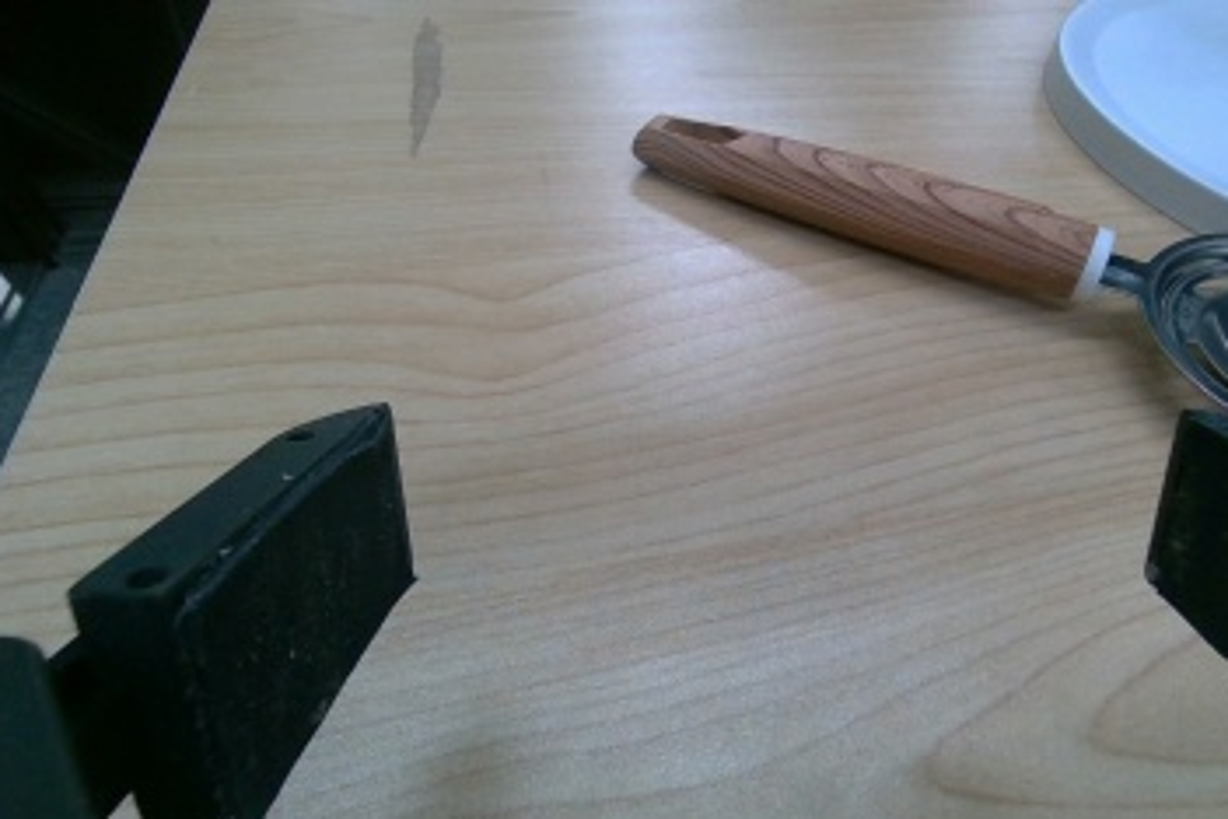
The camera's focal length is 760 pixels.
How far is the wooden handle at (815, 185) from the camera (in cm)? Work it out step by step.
True size ~ 12.0 cm
Edge pixels: (639, 134), (1099, 269)
Size in pixels = sqrt((1099 - 639)**2 + (269 - 134)**2) = 479 px
Distance from the camera = focal length * true size / size in pixels = 760 * 12.0 / 479 = 19.0 cm
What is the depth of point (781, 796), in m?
0.109
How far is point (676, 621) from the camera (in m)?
0.126
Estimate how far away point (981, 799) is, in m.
0.110
